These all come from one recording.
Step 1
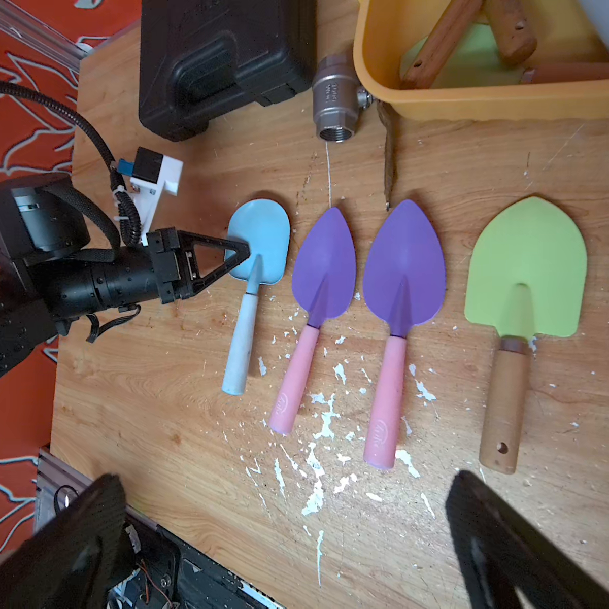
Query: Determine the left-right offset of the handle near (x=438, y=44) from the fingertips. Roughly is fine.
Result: Looks like 12 cm to the right.
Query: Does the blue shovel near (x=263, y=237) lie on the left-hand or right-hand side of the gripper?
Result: Looks like left.
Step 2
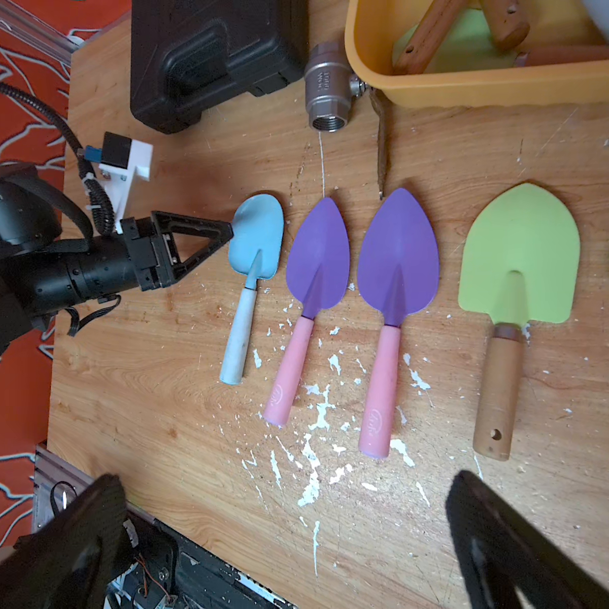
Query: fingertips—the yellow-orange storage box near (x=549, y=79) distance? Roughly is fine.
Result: 25 cm.
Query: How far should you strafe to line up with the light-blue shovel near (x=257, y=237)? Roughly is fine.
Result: Something like 4 cm to the left.
